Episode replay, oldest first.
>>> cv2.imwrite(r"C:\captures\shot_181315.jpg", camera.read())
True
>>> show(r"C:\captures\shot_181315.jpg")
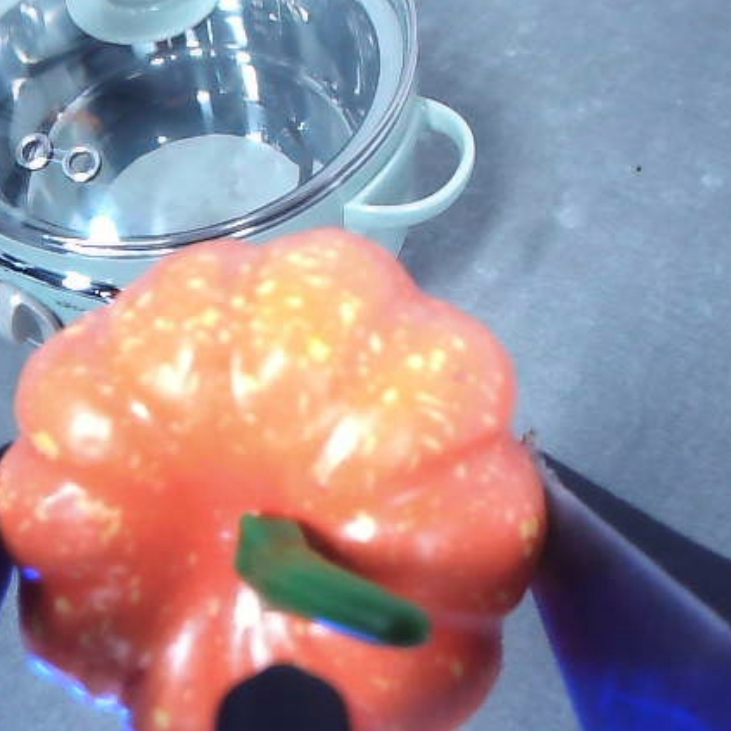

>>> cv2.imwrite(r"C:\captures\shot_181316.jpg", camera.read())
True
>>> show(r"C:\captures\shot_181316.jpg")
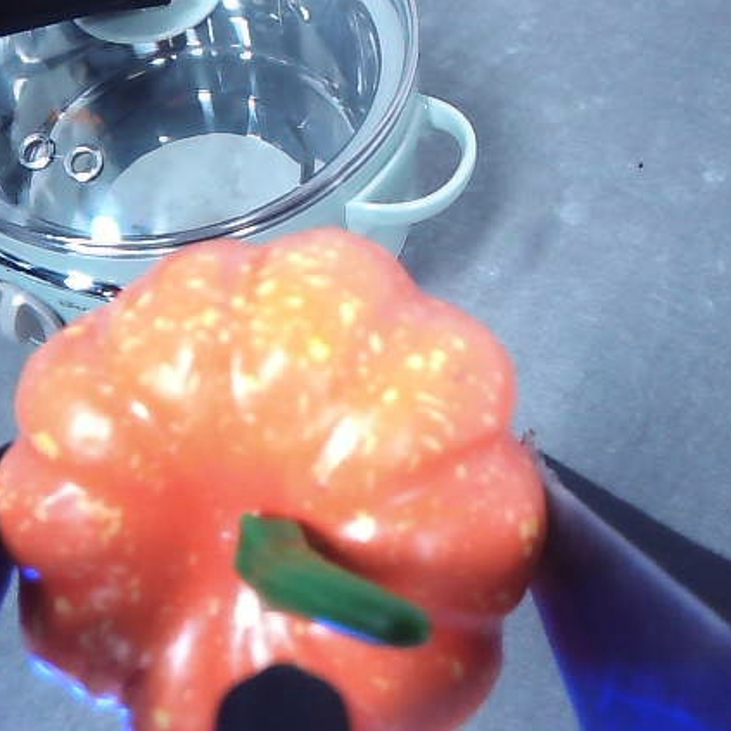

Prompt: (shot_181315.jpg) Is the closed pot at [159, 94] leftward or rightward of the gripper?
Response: Left.

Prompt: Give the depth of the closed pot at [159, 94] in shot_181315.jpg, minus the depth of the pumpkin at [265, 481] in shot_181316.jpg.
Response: 40.7 cm.

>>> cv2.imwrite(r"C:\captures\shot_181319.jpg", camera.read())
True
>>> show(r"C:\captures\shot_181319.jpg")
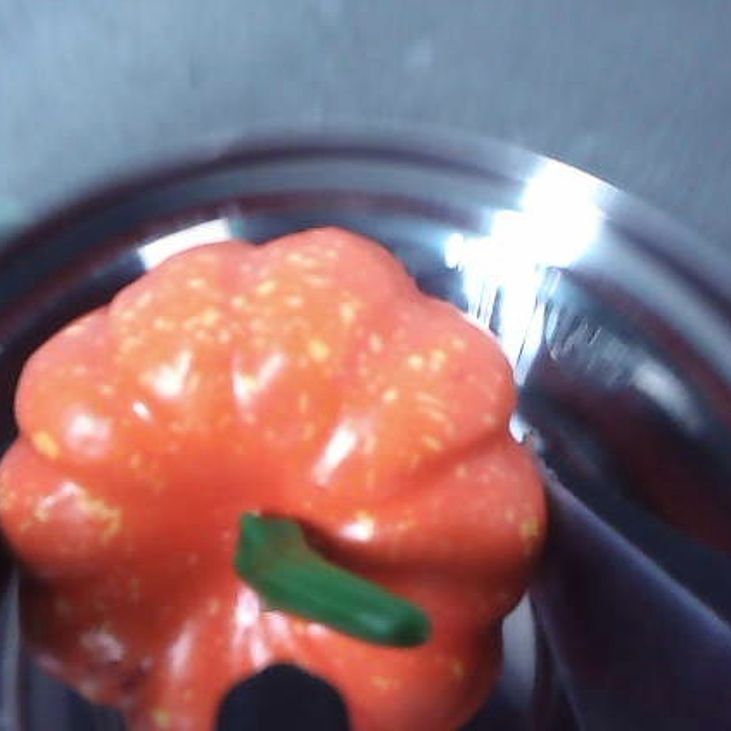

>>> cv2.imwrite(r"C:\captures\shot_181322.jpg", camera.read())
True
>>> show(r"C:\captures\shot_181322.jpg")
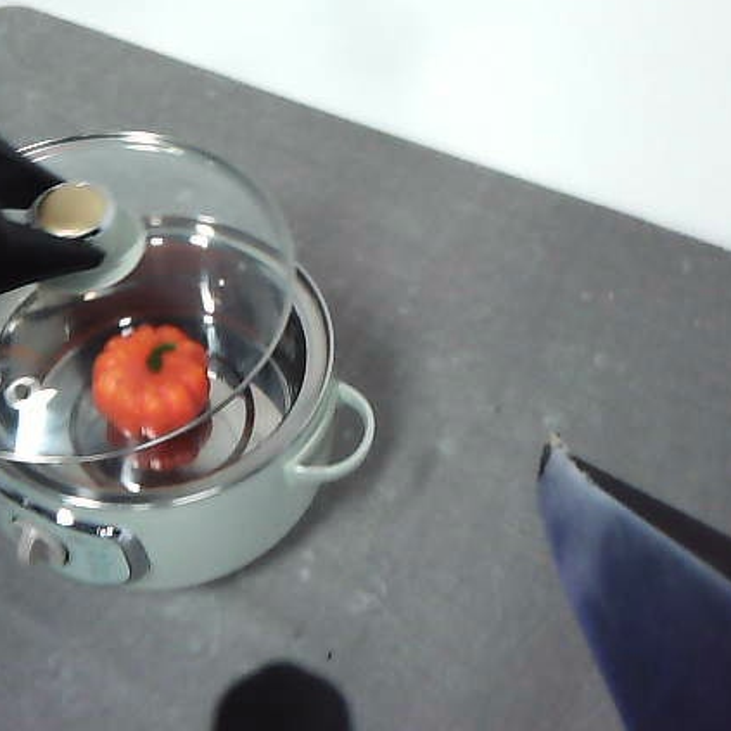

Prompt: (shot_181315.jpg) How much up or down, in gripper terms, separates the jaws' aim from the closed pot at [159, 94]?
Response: 2.3 cm up.

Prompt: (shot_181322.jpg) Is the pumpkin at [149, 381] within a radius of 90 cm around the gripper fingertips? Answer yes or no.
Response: Yes.

